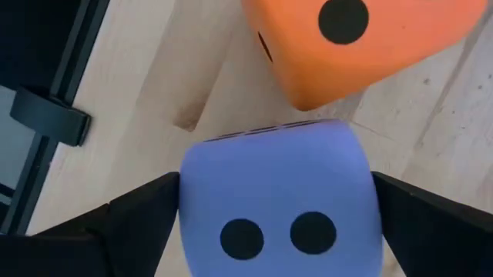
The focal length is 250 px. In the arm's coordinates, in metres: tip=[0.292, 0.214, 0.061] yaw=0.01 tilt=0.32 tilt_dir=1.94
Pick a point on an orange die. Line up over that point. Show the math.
Orange die: pixel (337, 42)
Going straight down, the gripper lands at: (271, 182)
Error right in the image ≈ 0.023 m
Error up in the image ≈ 0.053 m
Image right, in the arm's axes = (cos(yaw), sin(yaw)) = (cos(0.01), sin(0.01)) = (1.000, 0.010)
Image up, in the arm's axes = (-sin(yaw), cos(yaw)) = (-0.010, 1.000)
Move = error right · image right + error up · image up = 0.023 · (1.000, 0.010) + 0.053 · (-0.010, 1.000) = (0.022, 0.053) m
New position = tip + move = (0.292, 0.214) + (0.022, 0.053) = (0.314, 0.267) m
Length of the move = √(0.022² + 0.053²) = 0.057 m
Already lined up (within 0.02 m)? 0.057 ≥ 0.02, so no
